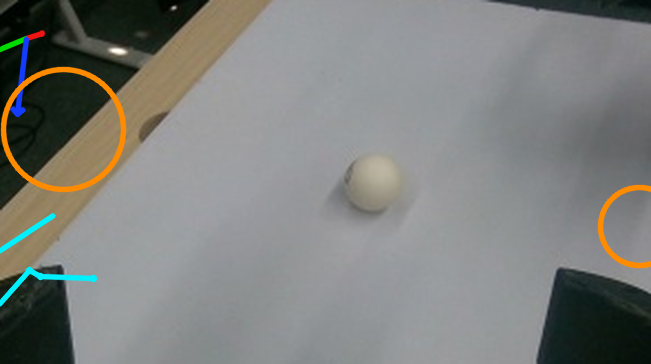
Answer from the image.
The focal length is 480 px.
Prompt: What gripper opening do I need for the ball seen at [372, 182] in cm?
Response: 4.2 centimetres.

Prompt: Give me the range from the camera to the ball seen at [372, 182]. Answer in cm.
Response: 32.2 centimetres.

